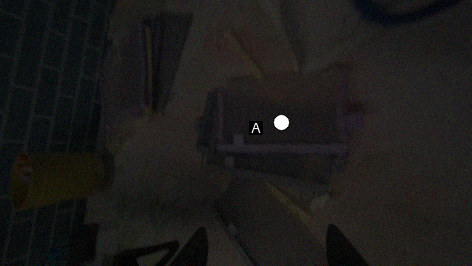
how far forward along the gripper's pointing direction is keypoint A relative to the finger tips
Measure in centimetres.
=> 25.1 cm
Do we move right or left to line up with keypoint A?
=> Right
